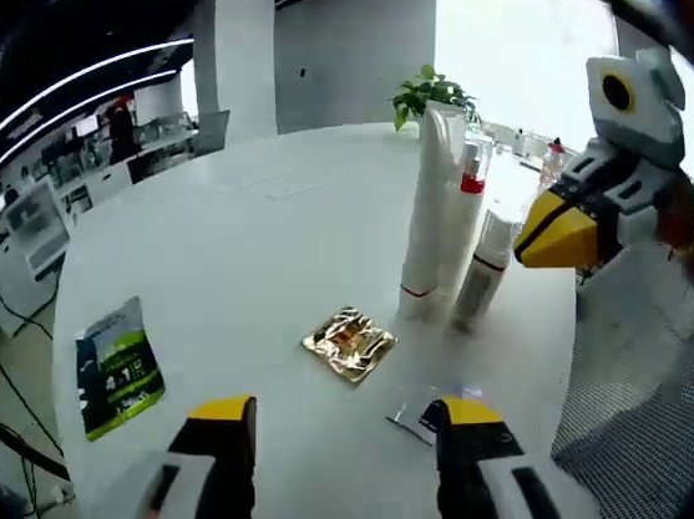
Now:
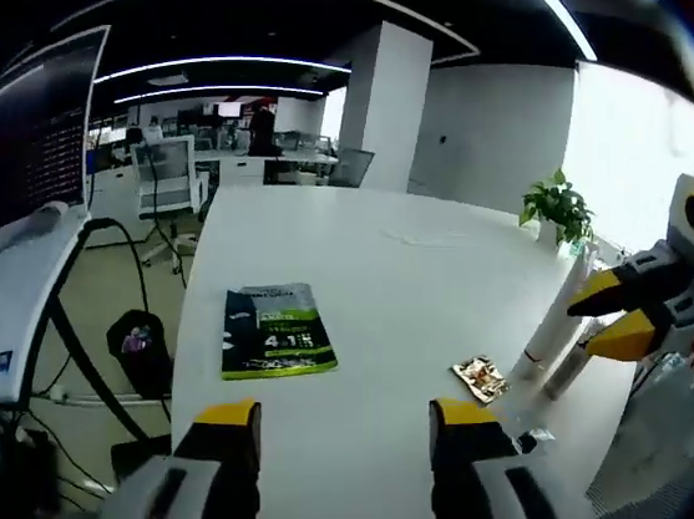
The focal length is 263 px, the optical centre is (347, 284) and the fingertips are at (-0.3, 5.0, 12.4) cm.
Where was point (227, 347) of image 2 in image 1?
[84, 406]
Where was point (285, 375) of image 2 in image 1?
[127, 418]
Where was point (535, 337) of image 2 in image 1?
[407, 267]
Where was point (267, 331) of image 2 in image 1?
[106, 373]
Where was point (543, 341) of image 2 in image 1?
[422, 269]
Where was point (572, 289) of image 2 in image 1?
[435, 182]
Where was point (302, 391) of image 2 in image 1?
[143, 432]
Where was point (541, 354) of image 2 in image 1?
[426, 284]
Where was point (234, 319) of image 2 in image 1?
[84, 371]
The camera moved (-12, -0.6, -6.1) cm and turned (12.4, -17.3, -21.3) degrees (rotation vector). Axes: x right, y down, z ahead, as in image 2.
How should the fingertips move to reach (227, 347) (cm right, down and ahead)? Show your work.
In image 1: (84, 406)
Lens distortion: too large to triangulate
Depth ≈ 25.4 cm
Right of the camera ≈ -12.8 cm
Down from the camera ≈ 6.8 cm
Offset = (right, down, depth) - fingertips = (-12.8, 6.8, 25.4) - (-0.3, 5.0, 12.4) = (-12.5, 1.8, 13.0) cm
Between the fingers? no
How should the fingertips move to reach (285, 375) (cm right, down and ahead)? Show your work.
In image 1: (127, 418)
Lens distortion: too large to triangulate
Depth ≈ 24.1 cm
Right of the camera ≈ -6.0 cm
Down from the camera ≈ 8.9 cm
Offset = (right, down, depth) - fingertips = (-6.0, 8.9, 24.1) - (-0.3, 5.0, 12.4) = (-5.7, 3.9, 11.7) cm
Between the fingers? no
